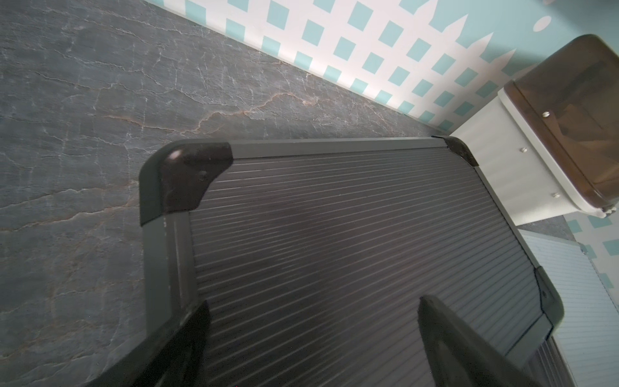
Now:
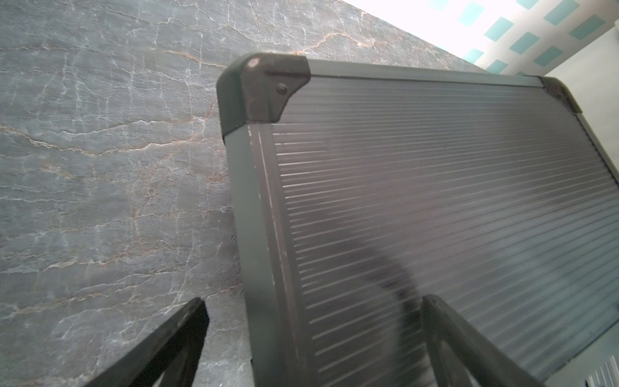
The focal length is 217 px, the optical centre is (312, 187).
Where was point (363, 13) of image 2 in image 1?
[307, 74]
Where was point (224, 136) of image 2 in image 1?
[143, 225]
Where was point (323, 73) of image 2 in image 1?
[245, 156]
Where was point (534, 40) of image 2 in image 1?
[450, 96]
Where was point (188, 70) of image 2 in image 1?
[128, 134]
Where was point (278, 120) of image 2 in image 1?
[196, 206]
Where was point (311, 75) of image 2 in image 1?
[234, 160]
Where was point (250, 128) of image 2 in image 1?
[165, 219]
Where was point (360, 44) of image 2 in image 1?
[305, 102]
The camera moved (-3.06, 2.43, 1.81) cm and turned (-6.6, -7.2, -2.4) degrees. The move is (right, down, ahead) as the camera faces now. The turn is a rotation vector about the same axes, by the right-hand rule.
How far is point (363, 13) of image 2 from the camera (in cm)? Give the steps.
Same point in image 1: (307, 74)
Lens distortion: small, but non-square pixels can throw off triangulation
Depth ≈ 32.2 cm
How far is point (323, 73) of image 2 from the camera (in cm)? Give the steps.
Same point in image 1: (245, 156)
Lens distortion: small, but non-square pixels can throw off triangulation
Depth ≈ 12.4 cm
